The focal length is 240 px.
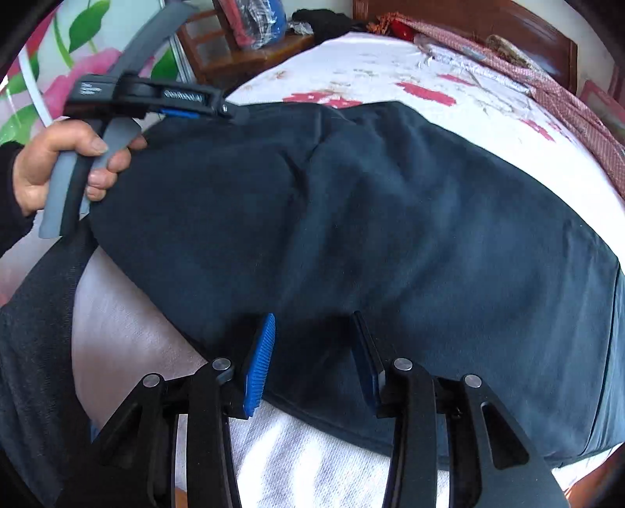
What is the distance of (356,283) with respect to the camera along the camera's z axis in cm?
12.9

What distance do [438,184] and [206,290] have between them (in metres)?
0.173

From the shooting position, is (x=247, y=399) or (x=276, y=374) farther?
(x=276, y=374)

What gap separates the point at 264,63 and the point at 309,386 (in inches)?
36.63

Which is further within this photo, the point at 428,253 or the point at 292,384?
the point at 428,253

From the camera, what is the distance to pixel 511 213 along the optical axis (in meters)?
0.143

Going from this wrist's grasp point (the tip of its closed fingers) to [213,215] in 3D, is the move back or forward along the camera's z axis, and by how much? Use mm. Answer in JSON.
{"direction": "forward", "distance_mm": 23}

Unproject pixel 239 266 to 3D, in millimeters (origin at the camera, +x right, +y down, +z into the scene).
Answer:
(-43, 2, 138)

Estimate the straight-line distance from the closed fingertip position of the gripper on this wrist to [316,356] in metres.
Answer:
0.017

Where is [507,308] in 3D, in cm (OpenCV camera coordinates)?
(12.4, 2.9, 11.4)

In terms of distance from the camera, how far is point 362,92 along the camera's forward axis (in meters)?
0.288

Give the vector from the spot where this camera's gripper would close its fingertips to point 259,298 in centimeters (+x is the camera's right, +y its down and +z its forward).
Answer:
(-3.0, -1.7, 0.0)

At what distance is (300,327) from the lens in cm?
12.2

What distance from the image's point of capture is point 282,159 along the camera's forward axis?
168 millimetres

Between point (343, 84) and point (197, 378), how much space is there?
0.410 m

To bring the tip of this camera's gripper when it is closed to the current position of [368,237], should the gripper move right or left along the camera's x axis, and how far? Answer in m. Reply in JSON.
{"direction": "right", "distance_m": 0.032}

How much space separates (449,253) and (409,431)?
0.113 m

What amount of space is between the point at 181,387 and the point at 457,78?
735 millimetres

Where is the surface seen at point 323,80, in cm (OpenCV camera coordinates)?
(1.9, -30.3, 32.0)

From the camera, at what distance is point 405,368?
0.239 ft

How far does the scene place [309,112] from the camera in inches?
7.64

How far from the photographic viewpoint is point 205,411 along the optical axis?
54 millimetres

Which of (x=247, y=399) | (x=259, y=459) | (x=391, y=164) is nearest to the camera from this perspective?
(x=247, y=399)

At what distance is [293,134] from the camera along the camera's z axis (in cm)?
18.0

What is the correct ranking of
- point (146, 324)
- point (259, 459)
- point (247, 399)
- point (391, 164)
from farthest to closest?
point (391, 164) > point (146, 324) > point (259, 459) > point (247, 399)

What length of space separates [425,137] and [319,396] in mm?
217

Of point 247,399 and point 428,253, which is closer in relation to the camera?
point 247,399
